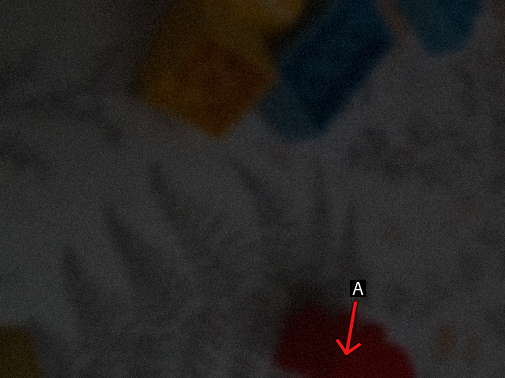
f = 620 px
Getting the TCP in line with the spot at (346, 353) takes 0.3 cm right and 9.1 cm down.
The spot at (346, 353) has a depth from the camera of 21.1 cm.
